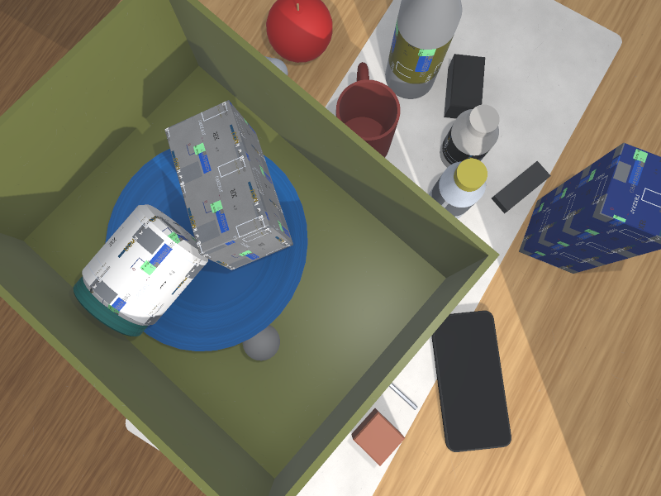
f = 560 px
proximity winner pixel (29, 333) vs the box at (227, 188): box at (227, 188)
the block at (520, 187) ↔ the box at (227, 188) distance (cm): 34
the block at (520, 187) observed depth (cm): 64
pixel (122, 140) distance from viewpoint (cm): 65
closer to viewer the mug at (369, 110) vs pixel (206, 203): pixel (206, 203)
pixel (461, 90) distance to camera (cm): 64
